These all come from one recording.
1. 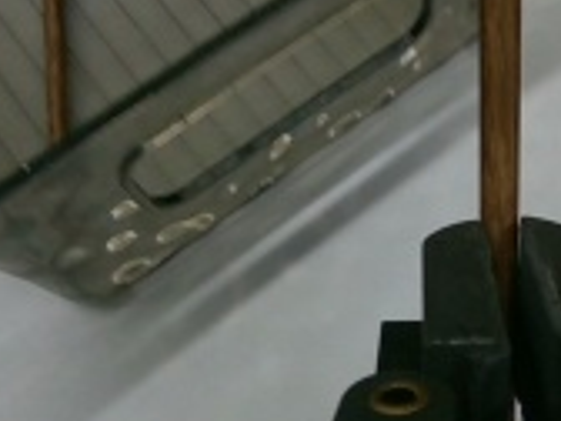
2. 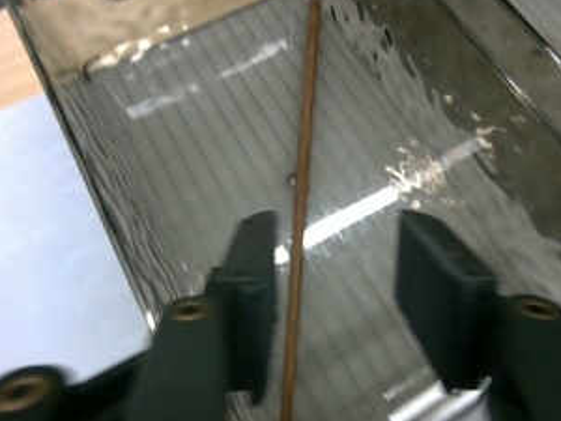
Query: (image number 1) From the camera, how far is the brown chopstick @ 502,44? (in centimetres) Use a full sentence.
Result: The distance between the lens and the brown chopstick @ 502,44 is 8.3 centimeters.
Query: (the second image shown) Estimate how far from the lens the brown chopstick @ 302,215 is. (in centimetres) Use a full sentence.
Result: In camera coordinates, the brown chopstick @ 302,215 has a depth of 21.1 centimeters.
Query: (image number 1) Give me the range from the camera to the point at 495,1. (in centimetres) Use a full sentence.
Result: Measured from the camera, the point at 495,1 is 8.3 centimeters away.
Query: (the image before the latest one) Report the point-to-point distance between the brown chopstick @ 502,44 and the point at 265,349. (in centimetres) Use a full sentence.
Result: The actual distance between the brown chopstick @ 502,44 and the point at 265,349 is close to 13.5 centimeters.
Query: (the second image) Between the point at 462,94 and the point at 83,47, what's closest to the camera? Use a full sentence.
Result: Looking at the point at 462,94 and the point at 83,47, what sits nearer the lens is the point at 462,94.
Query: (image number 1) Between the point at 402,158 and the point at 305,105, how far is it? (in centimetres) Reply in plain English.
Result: Straight-line distance, the point at 305,105 to the point at 402,158: 4.1 centimeters.
